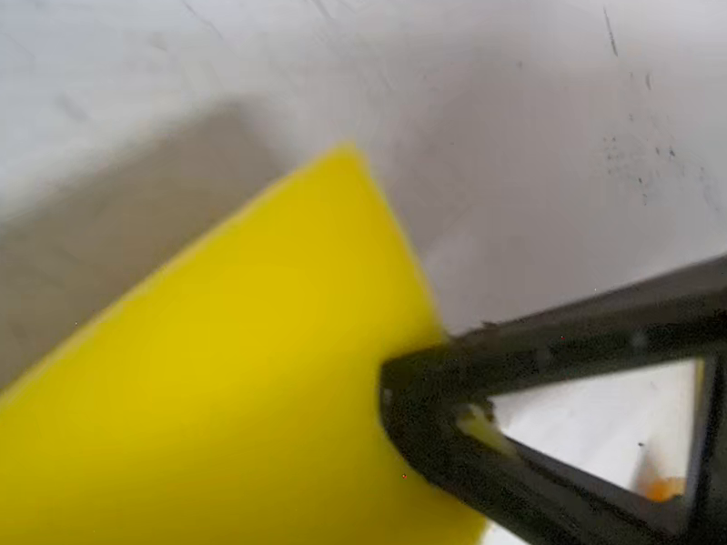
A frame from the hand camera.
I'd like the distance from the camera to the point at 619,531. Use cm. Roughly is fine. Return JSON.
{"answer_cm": 10}
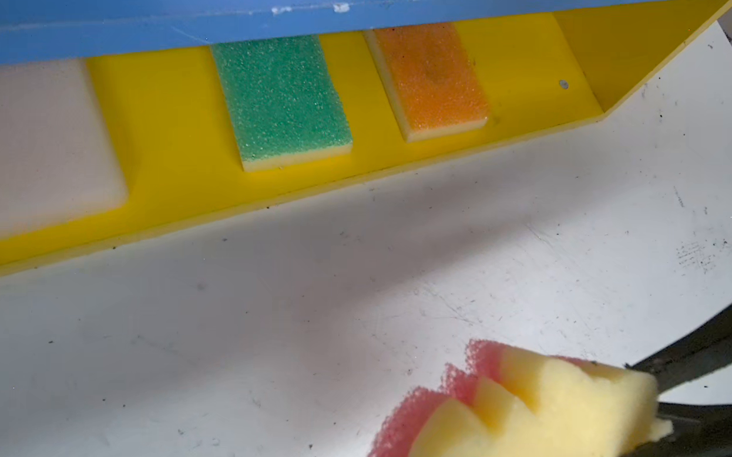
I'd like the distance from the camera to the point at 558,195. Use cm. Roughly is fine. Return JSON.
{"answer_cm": 32}
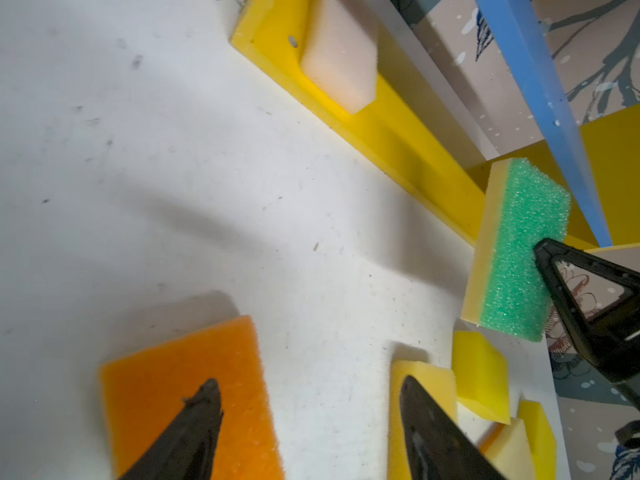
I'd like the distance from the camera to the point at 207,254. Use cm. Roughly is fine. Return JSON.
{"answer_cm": 16}
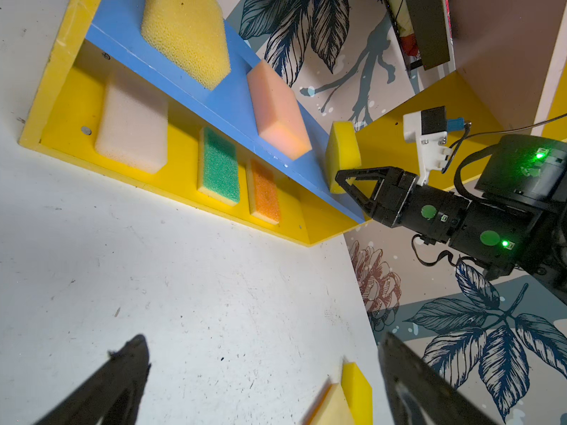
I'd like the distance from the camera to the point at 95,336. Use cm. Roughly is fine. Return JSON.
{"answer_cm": 19}
